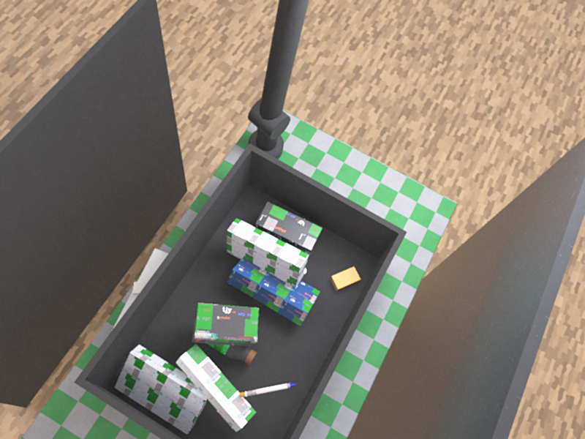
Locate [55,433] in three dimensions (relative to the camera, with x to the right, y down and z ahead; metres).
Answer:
(-0.479, 0.432, 1.065)

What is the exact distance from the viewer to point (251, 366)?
1156mm

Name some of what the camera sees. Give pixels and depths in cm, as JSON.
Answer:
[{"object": "box", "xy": [288, 227], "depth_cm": 121.3}]

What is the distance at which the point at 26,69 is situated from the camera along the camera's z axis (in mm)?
2504

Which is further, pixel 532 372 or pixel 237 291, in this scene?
pixel 532 372

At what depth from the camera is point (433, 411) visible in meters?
1.01

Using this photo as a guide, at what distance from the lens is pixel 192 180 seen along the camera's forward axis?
2.37 metres

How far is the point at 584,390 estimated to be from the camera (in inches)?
86.05

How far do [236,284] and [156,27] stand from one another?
2.438ft

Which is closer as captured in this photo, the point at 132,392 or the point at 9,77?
the point at 132,392

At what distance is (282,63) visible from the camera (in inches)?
41.44

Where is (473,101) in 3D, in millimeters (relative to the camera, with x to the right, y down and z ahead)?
(935, -610, 2722)

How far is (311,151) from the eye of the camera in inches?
54.83

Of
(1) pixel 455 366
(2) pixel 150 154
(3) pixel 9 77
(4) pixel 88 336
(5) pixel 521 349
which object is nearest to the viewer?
(5) pixel 521 349

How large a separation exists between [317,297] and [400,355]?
0.46 metres

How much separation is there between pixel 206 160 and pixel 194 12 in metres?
0.88

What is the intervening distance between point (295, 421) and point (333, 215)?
0.46 meters

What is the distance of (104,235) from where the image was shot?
1.78 m
